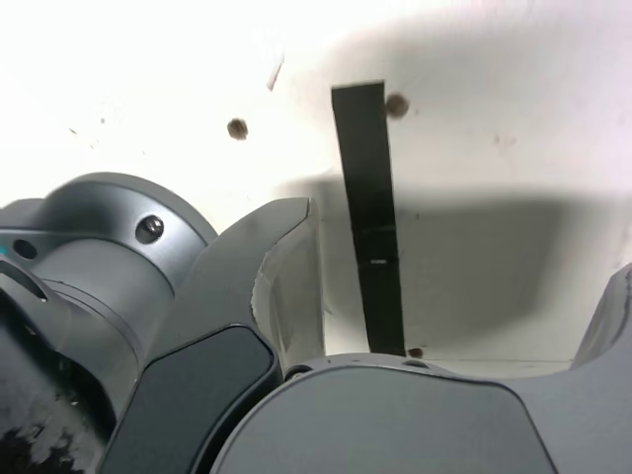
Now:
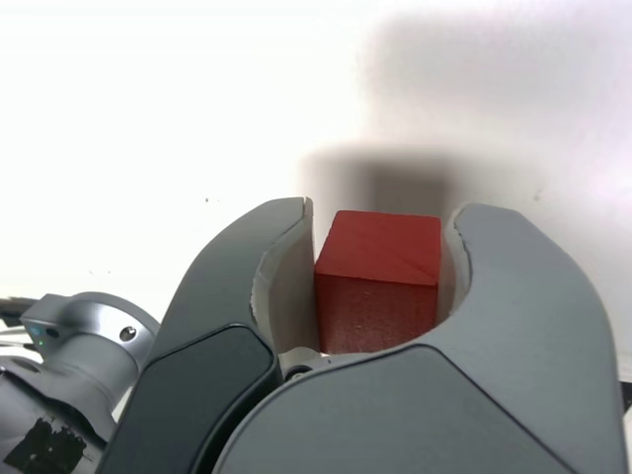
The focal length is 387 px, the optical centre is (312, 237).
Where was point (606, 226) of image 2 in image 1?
out of view
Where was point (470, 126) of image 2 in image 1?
out of view
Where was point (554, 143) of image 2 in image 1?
out of view
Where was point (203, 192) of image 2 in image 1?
out of view
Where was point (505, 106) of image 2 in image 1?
out of view
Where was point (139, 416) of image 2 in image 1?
on the gripper
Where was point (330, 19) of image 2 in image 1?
out of view
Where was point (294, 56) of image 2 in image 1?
out of view
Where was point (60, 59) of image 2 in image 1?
out of view
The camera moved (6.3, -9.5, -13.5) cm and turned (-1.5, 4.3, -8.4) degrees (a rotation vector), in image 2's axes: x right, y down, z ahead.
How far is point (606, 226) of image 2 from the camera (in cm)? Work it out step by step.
Match in image 1: out of view, so can't triangulate
Depth ≈ 20.5 cm
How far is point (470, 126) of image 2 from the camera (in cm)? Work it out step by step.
Match in image 1: out of view, so can't triangulate
Depth ≈ 19.0 cm
